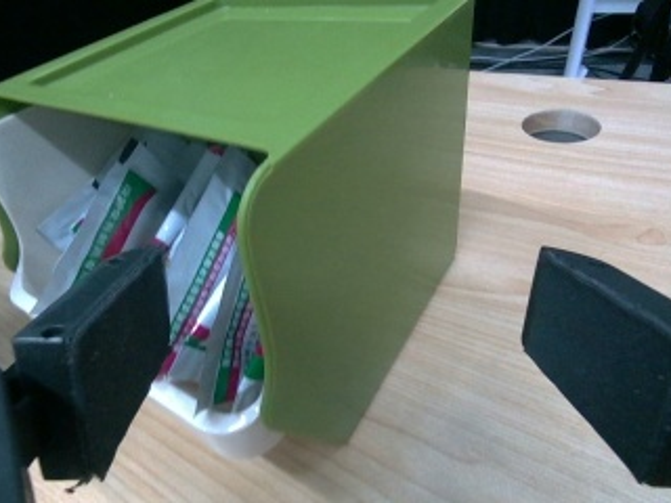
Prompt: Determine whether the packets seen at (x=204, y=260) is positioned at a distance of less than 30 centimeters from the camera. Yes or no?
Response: Yes

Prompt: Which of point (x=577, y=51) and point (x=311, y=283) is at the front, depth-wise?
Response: Point (x=311, y=283) is closest.

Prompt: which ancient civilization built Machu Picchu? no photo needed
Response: the Inca

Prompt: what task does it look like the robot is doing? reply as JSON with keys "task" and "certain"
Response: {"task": "possibly reaching for the container on the table or the packets in it", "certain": false}

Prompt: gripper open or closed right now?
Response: open, fingers apart

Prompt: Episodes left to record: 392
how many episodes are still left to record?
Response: There are 392 episodes left to record.

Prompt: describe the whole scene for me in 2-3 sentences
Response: A green box with a white inner bin sits on a light wooden table, and the bin holds several slim packets with green, pink and white printing. Two dark gripper fingers show at the left and right edges. There is a round hole in the table top, and the background is dark with some cables and a white leg-like post.

